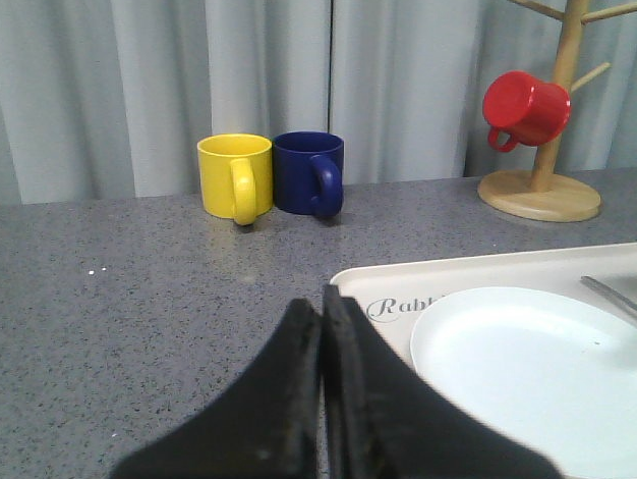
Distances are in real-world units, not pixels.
### Based on this photo, what's the distance between the point at (132, 390) and the point at (370, 355)?
31.0 cm

### Based on this photo, what's the distance between the point at (221, 112) and the point at (173, 374)?
36.9 cm

### Based on this photo, what's the distance between the point at (70, 366) and the point at (431, 143)?
52.1 cm

### Which is further off, the point at (431, 143) or the point at (132, 390)?
the point at (431, 143)

### Report the depth value at the point at (221, 112).
63.1 cm

### Find which of the point at (370, 355) and the point at (173, 374) lies farther from the camera.
the point at (173, 374)

